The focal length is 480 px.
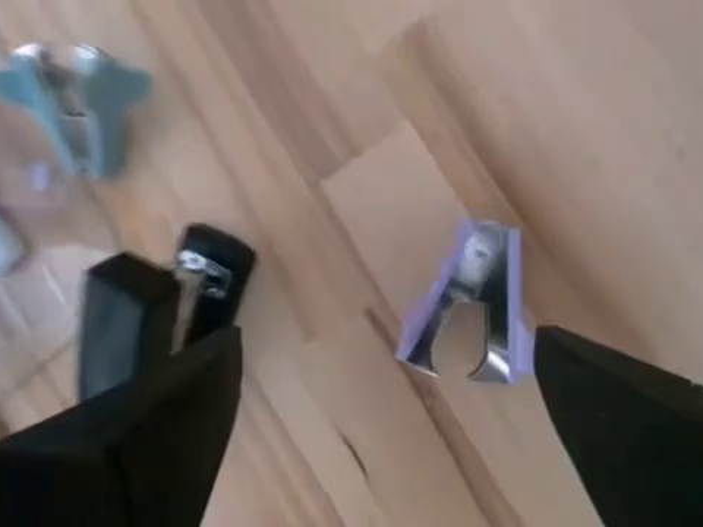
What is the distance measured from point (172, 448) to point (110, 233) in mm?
178

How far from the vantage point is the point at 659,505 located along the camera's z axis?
0.231ft

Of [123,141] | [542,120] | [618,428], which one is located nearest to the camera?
[618,428]

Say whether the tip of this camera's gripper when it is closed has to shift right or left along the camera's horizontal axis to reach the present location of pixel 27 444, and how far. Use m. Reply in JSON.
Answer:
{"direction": "left", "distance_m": 0.049}

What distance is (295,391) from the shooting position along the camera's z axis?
7.93 inches

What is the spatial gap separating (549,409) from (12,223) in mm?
260

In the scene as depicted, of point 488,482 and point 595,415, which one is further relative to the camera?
point 488,482

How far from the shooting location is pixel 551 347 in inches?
3.92

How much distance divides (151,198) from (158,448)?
0.166 m

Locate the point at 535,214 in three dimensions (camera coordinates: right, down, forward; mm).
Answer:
(62, -17, 161)

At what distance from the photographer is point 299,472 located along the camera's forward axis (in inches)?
8.14

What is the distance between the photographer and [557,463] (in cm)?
17.0

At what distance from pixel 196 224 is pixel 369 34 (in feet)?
0.337

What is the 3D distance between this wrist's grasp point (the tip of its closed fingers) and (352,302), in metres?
0.079

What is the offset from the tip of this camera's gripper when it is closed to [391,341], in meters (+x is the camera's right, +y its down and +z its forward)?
(0.006, 0.010, 0.075)

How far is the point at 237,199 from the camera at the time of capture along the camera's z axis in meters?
0.198

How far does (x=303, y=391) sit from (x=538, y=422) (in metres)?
0.093

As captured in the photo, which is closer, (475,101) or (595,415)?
(595,415)

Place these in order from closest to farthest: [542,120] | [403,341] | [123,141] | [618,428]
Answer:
1. [618,428]
2. [542,120]
3. [403,341]
4. [123,141]

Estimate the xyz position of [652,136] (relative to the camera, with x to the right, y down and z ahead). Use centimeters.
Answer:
(9.4, -3.9, 14.7)

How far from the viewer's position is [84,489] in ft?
0.172

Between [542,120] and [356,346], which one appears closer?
[542,120]

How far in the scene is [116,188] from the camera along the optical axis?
21.8 cm

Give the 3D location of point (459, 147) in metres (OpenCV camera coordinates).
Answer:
(0.038, -0.041, 0.166)

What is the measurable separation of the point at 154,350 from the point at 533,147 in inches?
5.72

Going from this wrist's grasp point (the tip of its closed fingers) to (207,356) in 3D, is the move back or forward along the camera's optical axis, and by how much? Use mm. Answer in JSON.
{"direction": "back", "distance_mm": 23}

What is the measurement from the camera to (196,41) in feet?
0.635
